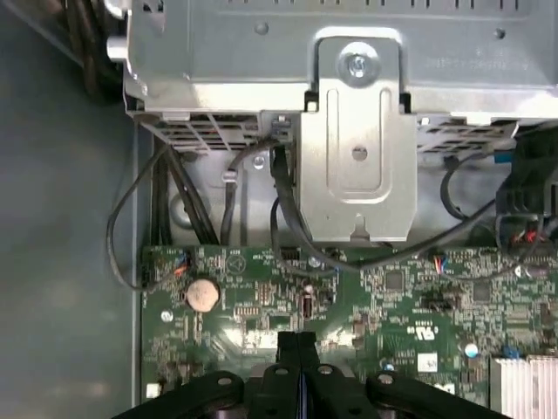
[INFO] the green motherboard near [392, 298] depth: 22 cm.
[INFO] point [108, 128] depth estimate: 18 cm.
[INFO] distance from point [364, 215] to the green motherboard near [392, 298]: 11 cm.
[INFO] measured depth of point [530, 293]: 22 cm.
